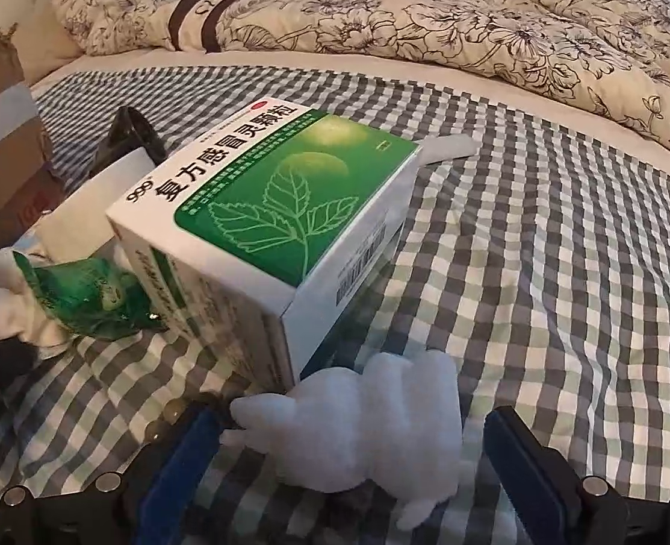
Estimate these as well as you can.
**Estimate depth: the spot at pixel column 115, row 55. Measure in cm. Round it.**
61 centimetres.

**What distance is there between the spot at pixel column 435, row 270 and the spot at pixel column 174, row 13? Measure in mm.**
654 millimetres.

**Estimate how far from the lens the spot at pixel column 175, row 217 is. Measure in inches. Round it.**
4 inches.

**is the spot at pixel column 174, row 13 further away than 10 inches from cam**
Yes.

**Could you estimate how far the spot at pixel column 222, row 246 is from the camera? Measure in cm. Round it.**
10 centimetres.

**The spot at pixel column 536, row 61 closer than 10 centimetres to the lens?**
No.

